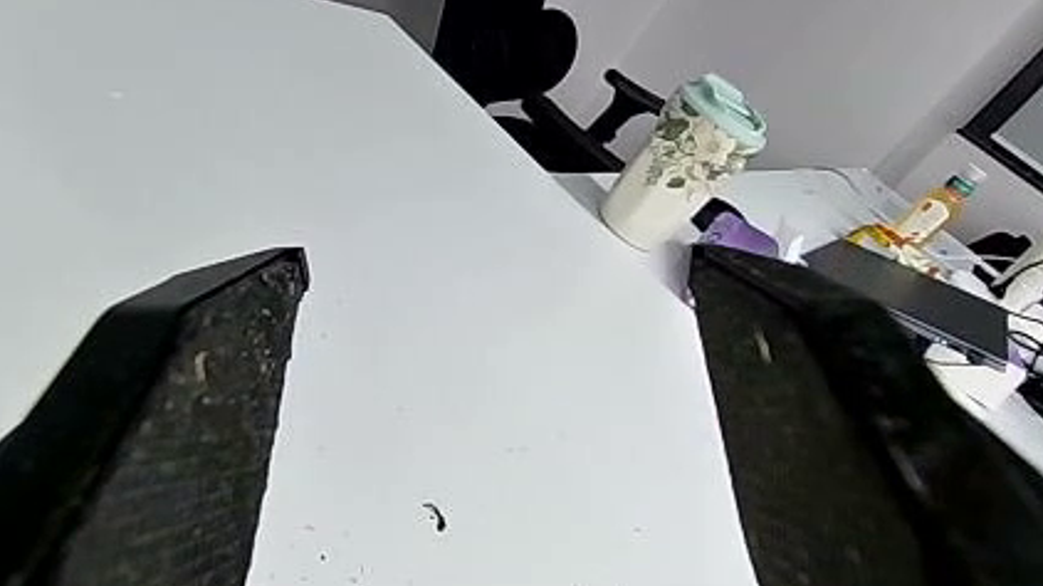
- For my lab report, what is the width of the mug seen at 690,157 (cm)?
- 7.1 cm
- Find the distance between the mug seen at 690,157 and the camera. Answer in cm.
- 61.5 cm
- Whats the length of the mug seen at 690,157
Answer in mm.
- 159 mm
